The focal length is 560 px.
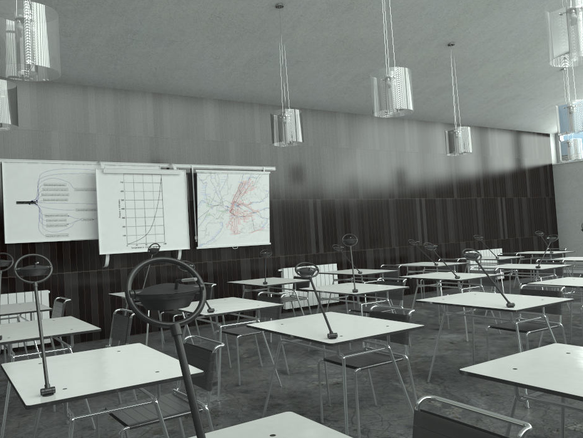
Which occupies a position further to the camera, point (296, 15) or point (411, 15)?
point (411, 15)

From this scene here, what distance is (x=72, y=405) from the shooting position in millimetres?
4292

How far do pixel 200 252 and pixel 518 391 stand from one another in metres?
6.07

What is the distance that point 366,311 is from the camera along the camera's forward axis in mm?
5604

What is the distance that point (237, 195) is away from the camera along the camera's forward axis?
26.5ft

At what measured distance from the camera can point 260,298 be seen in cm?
512

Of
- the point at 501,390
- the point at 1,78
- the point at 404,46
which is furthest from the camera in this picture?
the point at 404,46

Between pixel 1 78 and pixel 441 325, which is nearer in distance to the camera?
pixel 441 325

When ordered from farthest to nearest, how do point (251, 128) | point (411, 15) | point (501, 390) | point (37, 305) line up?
point (251, 128), point (411, 15), point (501, 390), point (37, 305)

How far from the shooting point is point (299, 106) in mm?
8966

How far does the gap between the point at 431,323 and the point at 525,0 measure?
447cm

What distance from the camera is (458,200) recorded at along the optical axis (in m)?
11.0

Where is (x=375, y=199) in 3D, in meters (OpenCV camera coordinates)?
(1.48, -0.34, 9.76)

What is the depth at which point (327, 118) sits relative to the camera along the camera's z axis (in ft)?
30.5

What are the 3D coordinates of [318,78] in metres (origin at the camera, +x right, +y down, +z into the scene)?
(0.40, -2.09, 8.21)

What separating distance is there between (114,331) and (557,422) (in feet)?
10.4

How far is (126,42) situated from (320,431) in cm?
591

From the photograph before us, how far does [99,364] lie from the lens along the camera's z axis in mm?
2656

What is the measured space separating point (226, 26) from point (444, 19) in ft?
9.80

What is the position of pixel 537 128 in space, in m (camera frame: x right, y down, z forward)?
(5.53, -2.03, 12.45)

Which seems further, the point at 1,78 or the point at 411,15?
the point at 411,15

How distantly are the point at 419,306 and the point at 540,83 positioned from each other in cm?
484

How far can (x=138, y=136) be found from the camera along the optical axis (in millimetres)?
7463
